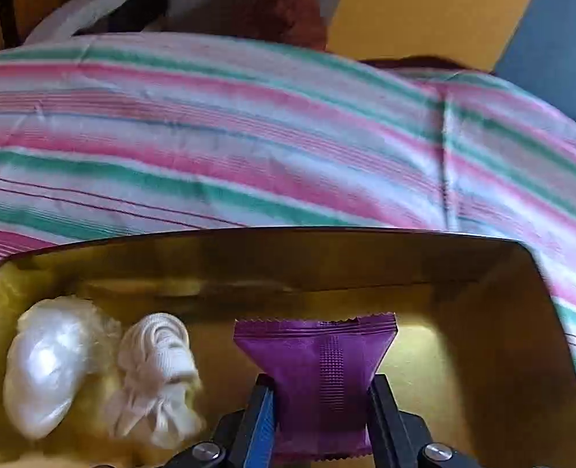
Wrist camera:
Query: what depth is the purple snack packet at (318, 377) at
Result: 0.099 meters, roughly.
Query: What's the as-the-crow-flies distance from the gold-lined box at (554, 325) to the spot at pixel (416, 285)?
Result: Roughly 0.086 meters.
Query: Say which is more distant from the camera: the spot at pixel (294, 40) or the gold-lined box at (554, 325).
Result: That's the spot at pixel (294, 40).
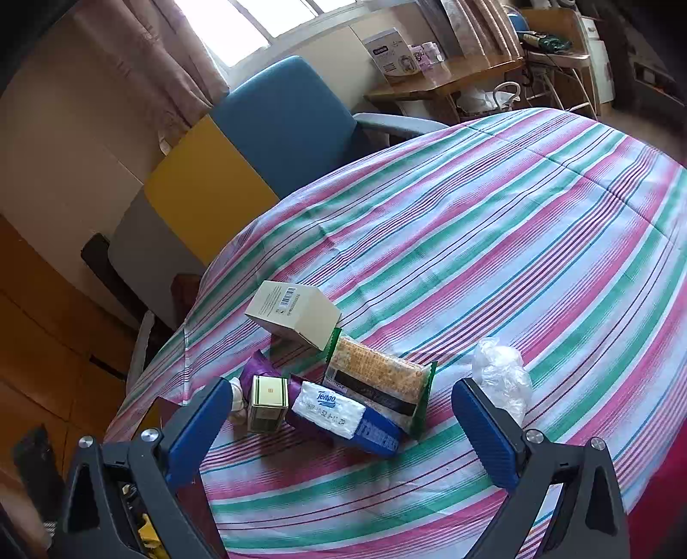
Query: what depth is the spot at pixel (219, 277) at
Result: 0.435 meters, roughly.
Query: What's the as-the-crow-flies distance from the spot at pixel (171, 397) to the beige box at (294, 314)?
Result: Roughly 0.351 meters.
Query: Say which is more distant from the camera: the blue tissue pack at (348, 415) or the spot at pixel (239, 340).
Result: That's the spot at pixel (239, 340).
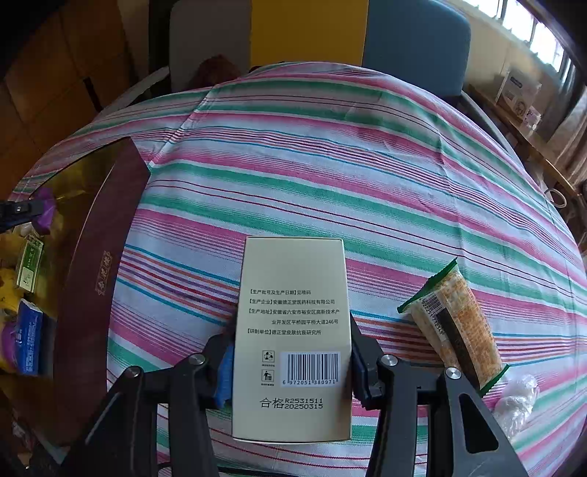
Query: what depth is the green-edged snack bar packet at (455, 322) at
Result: 0.117 meters, roughly.
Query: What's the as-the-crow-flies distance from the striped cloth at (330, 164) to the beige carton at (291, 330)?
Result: Roughly 0.174 meters.
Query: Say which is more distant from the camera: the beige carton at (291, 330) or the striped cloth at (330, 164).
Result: That's the striped cloth.
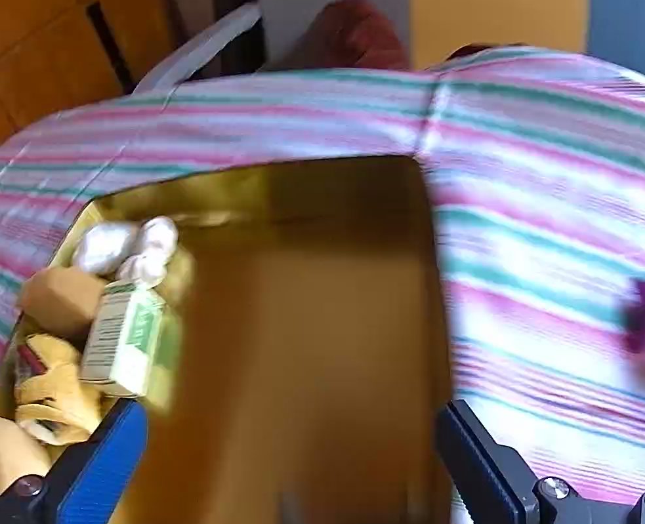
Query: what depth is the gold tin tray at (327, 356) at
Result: 0.228 meters, roughly.
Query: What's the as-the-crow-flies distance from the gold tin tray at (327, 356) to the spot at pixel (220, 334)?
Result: Roughly 0.072 meters.
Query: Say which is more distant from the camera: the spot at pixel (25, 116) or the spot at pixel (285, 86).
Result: That's the spot at pixel (25, 116).
